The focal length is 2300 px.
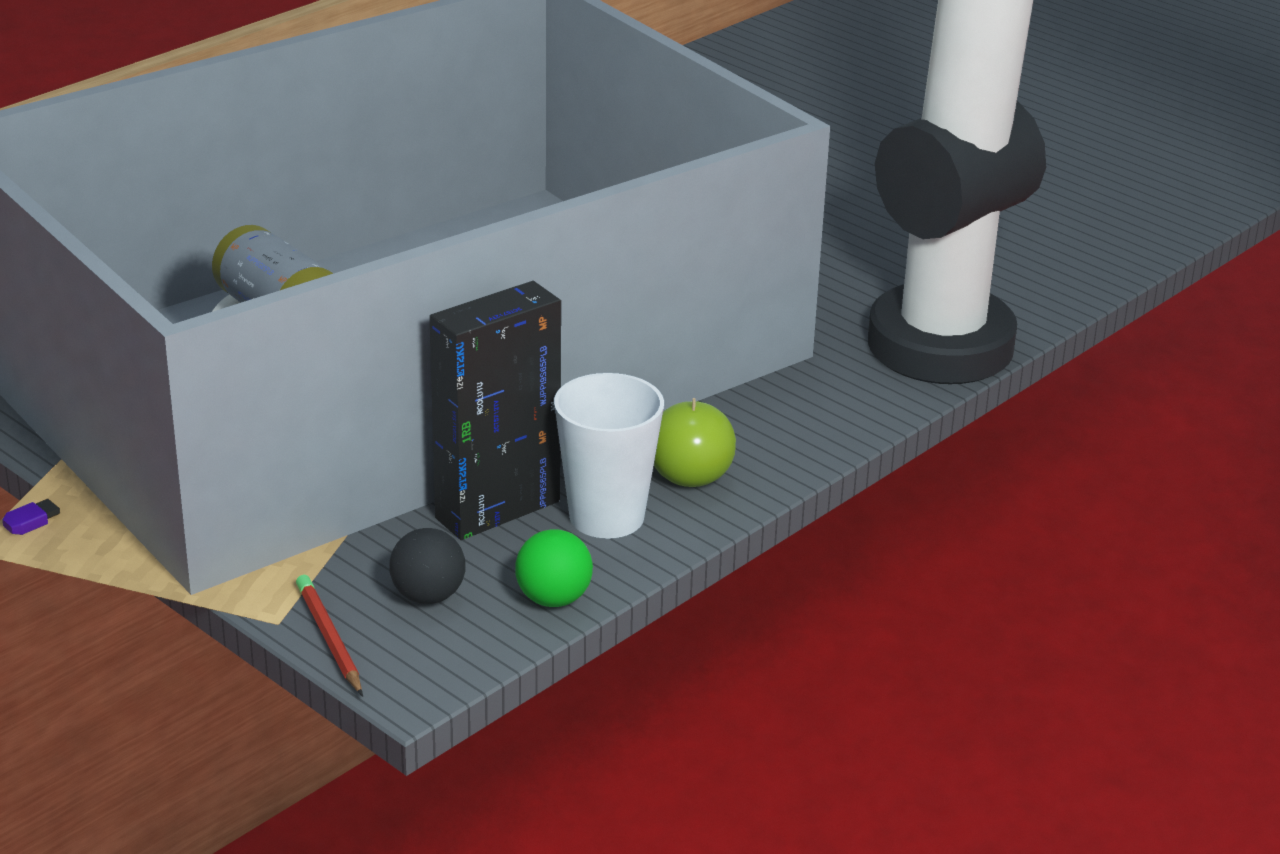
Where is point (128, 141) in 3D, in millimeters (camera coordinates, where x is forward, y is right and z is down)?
(1937, -431, -241)

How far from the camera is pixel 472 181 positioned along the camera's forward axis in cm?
218.7

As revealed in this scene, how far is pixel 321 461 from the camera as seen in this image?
1.708 meters

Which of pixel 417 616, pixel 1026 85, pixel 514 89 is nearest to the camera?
pixel 417 616

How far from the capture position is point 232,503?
167.4 cm

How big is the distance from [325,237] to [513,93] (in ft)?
0.747

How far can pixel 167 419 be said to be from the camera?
1.615 meters

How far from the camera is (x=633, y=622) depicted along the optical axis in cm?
170.2

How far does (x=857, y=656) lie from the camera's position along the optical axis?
10.198 feet

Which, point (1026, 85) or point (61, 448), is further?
point (1026, 85)

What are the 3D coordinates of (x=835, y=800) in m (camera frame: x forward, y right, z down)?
(2.865, 0.244, 0.465)

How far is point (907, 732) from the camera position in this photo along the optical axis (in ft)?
9.769

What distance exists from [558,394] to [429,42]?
1.608ft

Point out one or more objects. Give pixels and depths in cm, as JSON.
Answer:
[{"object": "box", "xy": [495, 408], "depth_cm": 171.3}, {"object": "plug", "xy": [30, 516], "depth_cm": 174.9}]

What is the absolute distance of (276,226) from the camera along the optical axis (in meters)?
2.070

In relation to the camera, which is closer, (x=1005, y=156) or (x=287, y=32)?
(x=1005, y=156)

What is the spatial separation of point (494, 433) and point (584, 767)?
1255mm

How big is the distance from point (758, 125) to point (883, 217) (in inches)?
12.64
